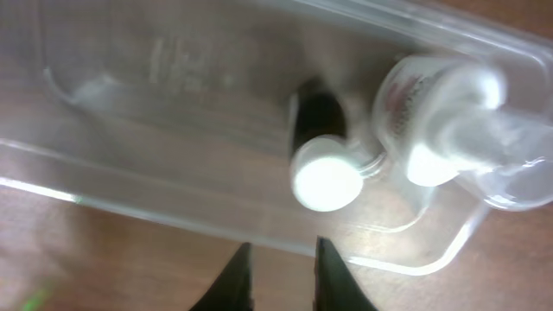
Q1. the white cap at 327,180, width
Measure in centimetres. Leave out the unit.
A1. 3.0

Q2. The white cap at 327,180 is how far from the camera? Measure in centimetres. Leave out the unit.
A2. 12.4

